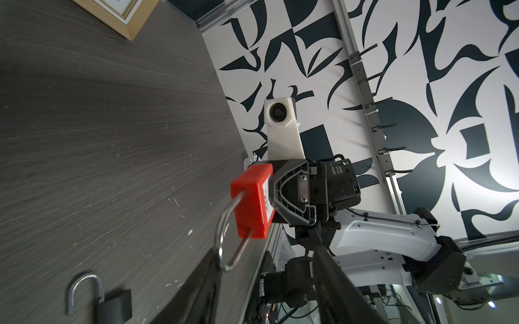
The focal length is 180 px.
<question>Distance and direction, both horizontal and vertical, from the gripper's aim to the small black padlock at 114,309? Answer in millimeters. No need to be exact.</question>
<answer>left by 159 mm; down by 135 mm</answer>
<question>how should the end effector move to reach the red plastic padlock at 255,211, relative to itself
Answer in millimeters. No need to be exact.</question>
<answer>left by 6 mm; up by 5 mm; forward by 29 mm</answer>
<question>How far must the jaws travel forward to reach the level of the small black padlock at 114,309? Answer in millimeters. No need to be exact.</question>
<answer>43 mm</answer>
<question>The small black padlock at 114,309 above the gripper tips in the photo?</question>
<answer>no</answer>
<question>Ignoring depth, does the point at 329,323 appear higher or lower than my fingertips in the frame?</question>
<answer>lower</answer>
